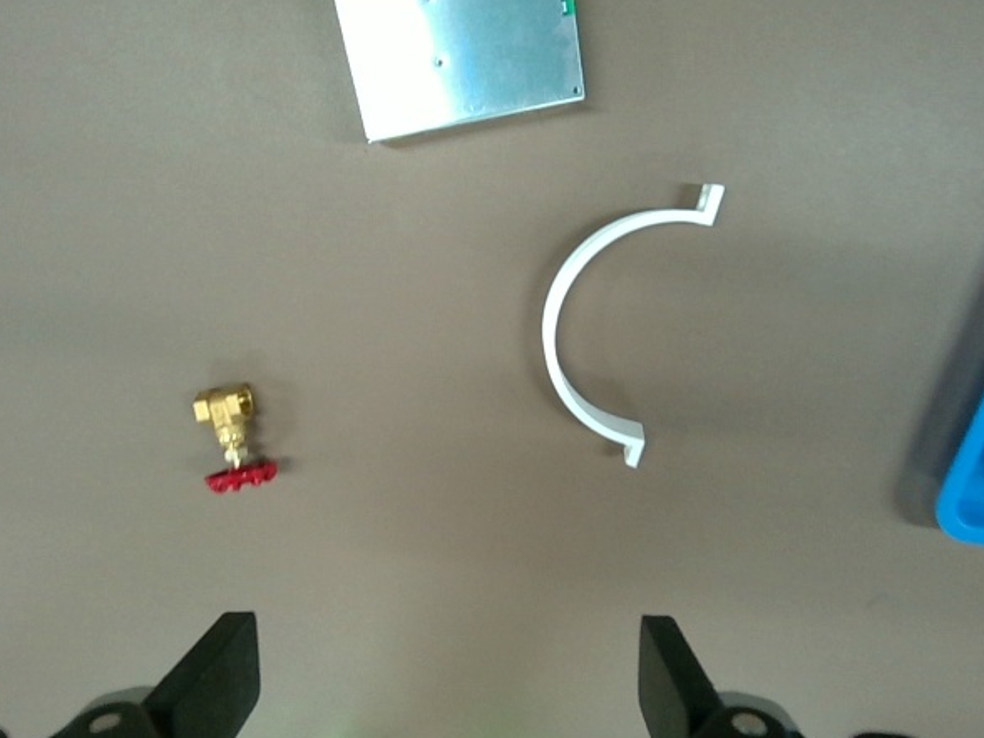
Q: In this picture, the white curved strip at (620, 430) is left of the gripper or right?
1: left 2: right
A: 2
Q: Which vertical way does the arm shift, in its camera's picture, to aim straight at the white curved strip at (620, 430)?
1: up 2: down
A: 1
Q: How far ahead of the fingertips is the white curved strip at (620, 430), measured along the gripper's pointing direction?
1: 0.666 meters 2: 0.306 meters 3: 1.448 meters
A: 2
